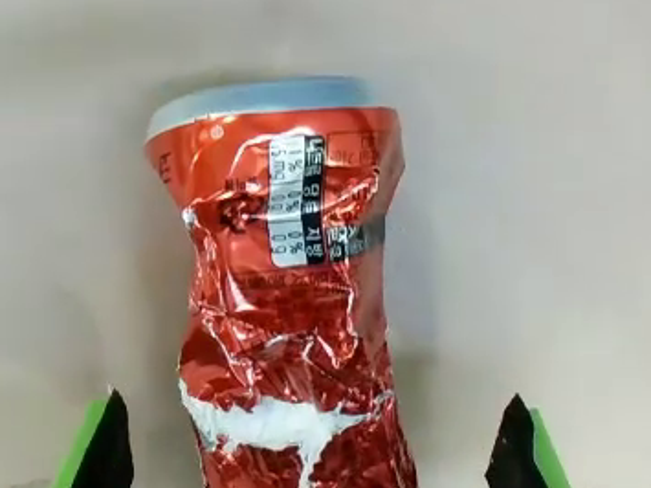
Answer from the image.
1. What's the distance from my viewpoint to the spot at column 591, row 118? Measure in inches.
6.9 inches
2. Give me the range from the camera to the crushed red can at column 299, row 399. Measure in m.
0.121 meters
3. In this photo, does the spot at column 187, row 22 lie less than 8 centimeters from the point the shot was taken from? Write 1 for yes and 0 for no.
0
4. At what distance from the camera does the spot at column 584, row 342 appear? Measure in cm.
18.4 centimeters
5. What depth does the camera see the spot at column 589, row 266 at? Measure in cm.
18.1 centimeters
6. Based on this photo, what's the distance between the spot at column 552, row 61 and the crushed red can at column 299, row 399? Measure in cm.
11.4 centimeters
